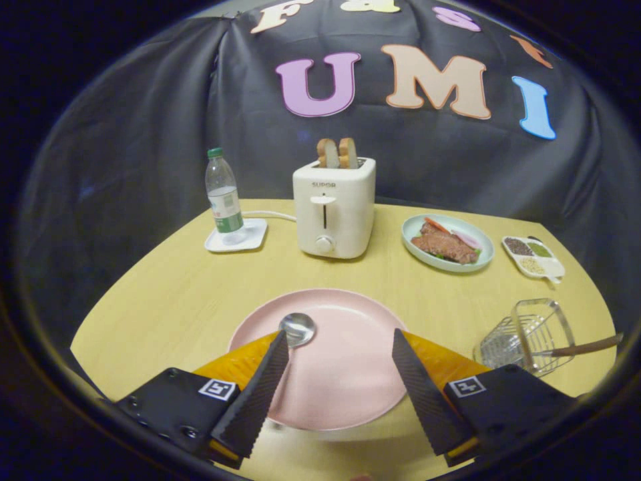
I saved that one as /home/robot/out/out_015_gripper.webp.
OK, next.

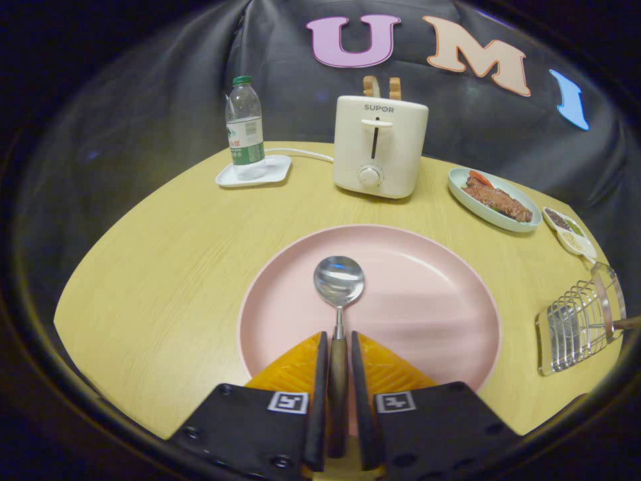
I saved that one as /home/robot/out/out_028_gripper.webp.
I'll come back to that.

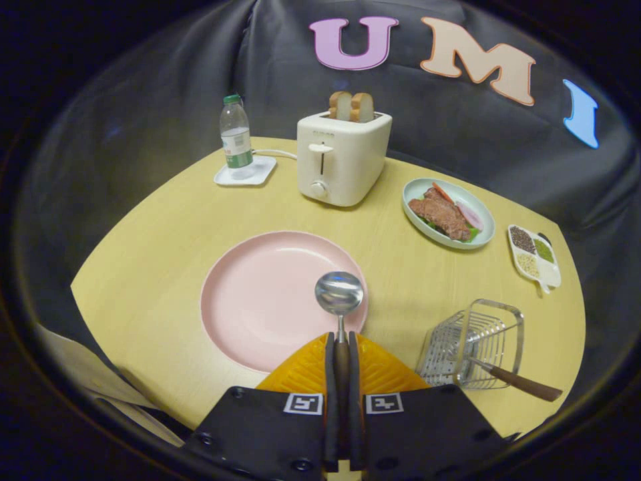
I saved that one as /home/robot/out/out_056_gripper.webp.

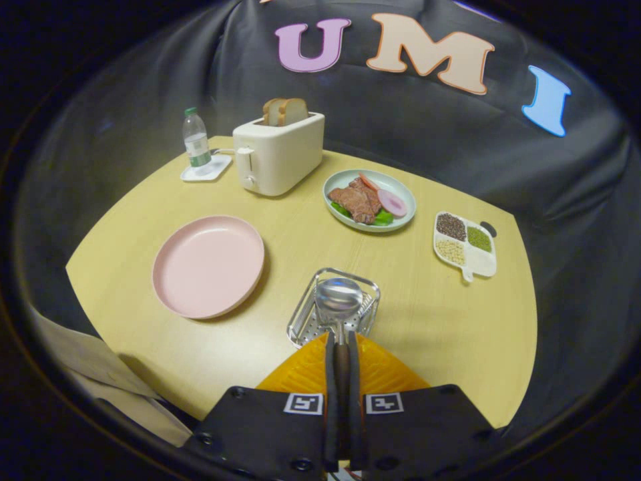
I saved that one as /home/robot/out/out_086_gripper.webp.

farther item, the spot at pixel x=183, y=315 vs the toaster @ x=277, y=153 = the toaster @ x=277, y=153
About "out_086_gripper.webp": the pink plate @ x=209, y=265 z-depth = 0.34 metres
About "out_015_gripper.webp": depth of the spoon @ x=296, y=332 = 0.24 metres
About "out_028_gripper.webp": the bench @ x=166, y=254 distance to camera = 0.24 metres
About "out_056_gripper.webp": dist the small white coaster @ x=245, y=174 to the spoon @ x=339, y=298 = 0.42 metres
